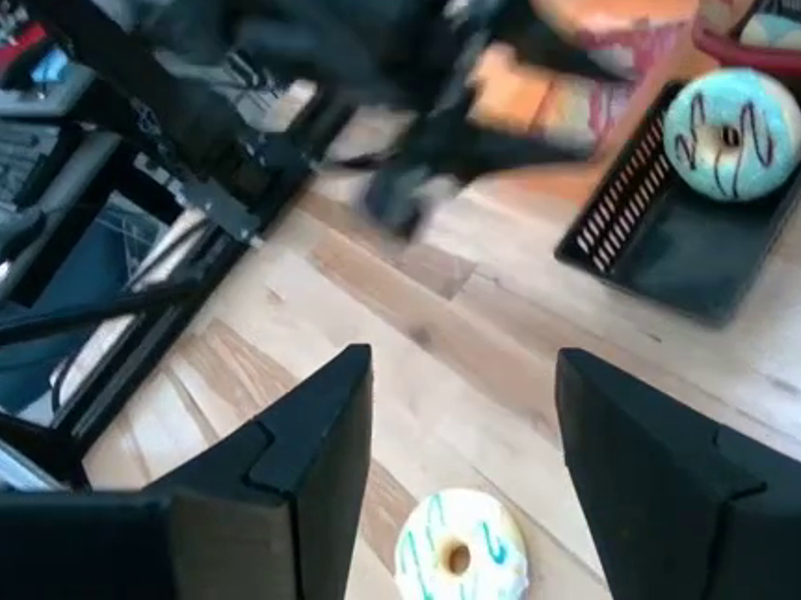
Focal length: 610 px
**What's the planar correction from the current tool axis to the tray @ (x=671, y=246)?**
Right 16.8 centimeters, down 7.5 centimeters.

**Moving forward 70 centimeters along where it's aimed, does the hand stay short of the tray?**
No.

